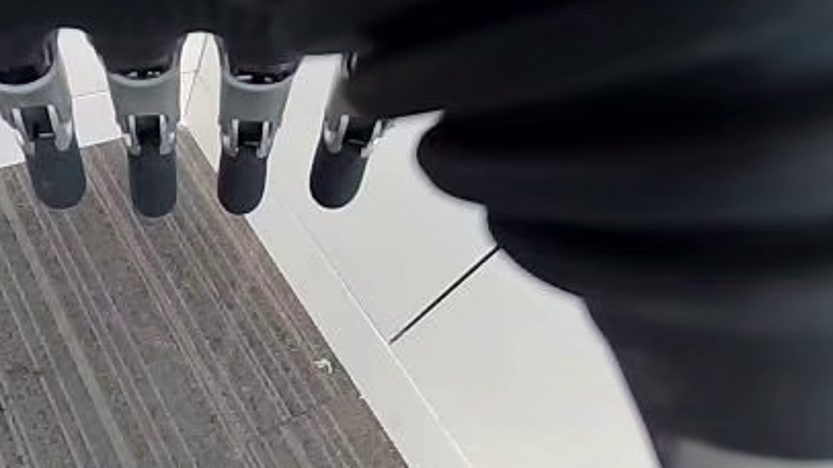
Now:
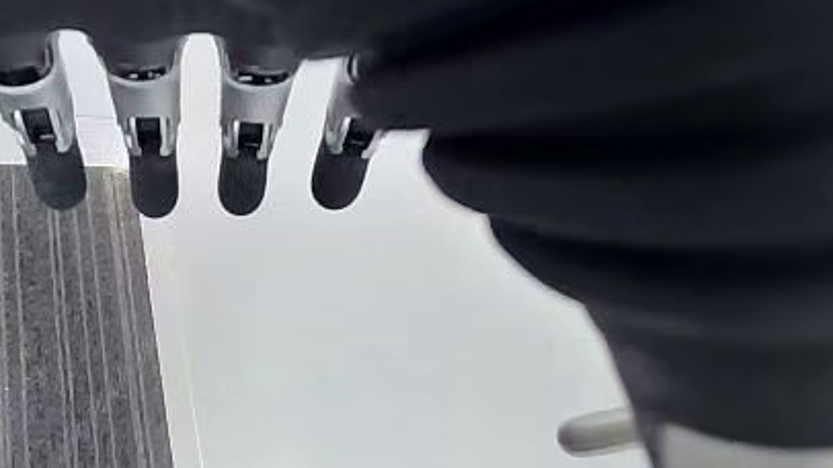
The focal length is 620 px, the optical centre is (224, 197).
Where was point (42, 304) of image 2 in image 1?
[164, 237]
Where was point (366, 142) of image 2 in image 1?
on the gripper
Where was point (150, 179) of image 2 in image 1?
on the gripper
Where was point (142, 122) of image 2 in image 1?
on the gripper
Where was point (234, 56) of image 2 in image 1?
on the gripper
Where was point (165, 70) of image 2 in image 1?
on the gripper
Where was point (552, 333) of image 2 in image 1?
out of view
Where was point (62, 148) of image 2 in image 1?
on the gripper
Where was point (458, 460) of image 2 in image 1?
hidden
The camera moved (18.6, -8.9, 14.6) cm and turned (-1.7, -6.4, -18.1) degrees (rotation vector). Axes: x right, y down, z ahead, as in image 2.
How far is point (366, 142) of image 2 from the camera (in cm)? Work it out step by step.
In image 1: it moves with the camera, so can't triangulate
Estimated depth ≈ 13.8 cm
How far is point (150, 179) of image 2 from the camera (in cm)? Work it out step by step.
In image 1: it moves with the camera, so can't triangulate
Estimated depth ≈ 16.0 cm
